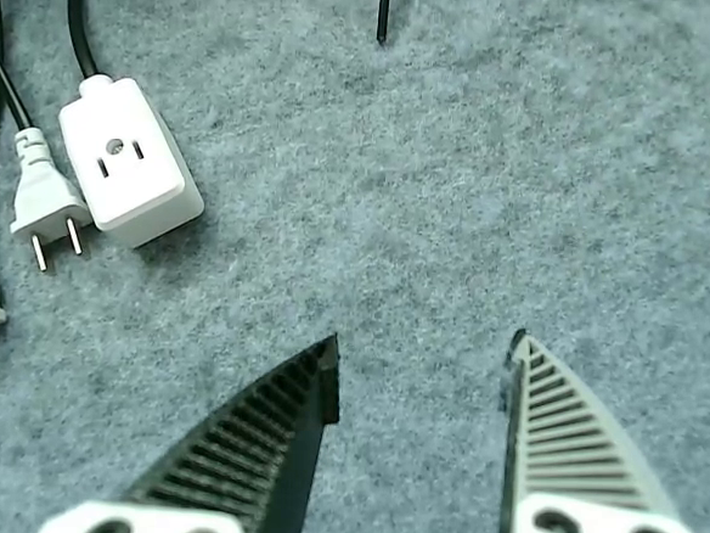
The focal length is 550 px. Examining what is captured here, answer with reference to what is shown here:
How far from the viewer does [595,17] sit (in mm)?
190

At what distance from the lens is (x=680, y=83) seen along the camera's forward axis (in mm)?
181

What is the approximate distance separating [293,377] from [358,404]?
0.057 metres

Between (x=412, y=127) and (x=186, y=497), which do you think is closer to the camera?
(x=186, y=497)

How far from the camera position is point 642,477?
8.6cm

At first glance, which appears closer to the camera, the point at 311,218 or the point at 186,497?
the point at 186,497

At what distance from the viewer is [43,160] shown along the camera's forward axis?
0.617 ft

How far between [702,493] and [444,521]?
73 mm

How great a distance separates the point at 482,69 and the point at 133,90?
11.6cm

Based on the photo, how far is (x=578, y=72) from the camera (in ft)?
0.609

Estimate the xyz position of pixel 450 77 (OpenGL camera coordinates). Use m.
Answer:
(0.033, 0.065, -0.190)

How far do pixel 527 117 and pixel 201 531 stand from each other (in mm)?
159

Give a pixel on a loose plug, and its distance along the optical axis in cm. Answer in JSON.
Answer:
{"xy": [46, 202], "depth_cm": 17.9}

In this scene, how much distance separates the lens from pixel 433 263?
0.570 ft

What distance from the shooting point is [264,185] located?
0.610 ft

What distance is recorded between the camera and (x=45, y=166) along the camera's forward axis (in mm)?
186

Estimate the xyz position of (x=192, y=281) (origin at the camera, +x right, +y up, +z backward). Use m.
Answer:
(-0.053, -0.005, -0.180)

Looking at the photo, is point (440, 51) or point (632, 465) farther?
point (440, 51)
